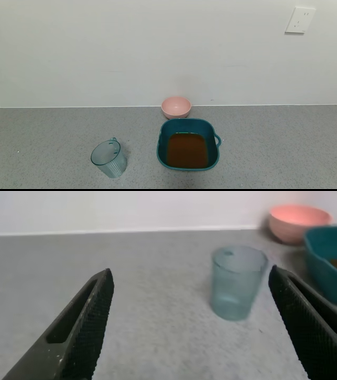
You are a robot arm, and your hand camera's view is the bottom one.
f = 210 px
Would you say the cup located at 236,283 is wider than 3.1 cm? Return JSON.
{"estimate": true}

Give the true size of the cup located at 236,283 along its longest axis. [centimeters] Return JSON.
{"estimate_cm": 13.1}

